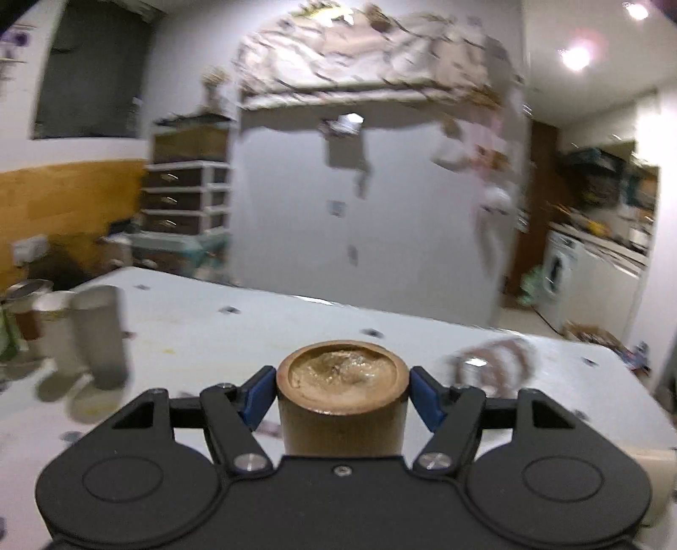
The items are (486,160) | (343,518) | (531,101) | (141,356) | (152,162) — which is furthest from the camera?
(531,101)

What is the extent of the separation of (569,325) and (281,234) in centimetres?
227.6

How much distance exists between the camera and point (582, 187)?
2.460m

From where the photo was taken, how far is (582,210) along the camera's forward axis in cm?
251.7

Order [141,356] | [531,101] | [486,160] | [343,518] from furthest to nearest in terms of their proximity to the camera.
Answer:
[531,101] → [486,160] → [141,356] → [343,518]

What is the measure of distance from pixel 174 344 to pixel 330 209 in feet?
2.819

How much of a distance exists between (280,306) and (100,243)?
108.6cm

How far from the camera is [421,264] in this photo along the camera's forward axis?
113.1 centimetres

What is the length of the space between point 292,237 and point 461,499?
1219mm

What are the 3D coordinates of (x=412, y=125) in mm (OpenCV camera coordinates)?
(234, -590, 977)

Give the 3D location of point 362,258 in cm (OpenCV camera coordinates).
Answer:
(6.2, -13.3, 117.8)

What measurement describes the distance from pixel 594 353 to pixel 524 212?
280.9 centimetres

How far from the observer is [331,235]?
1178 mm

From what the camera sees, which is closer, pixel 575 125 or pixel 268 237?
pixel 268 237

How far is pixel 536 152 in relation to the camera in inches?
99.52

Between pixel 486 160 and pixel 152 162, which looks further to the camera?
pixel 152 162

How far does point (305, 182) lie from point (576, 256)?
7.177 ft

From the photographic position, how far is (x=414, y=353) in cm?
45.2

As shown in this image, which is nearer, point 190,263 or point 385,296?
point 190,263

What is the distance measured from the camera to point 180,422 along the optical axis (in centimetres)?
8.1

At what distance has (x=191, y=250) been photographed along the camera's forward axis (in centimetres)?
103.2

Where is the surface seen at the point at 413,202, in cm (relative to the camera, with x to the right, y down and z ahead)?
(24.0, -32.5, 106.9)

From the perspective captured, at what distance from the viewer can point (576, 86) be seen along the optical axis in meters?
1.372
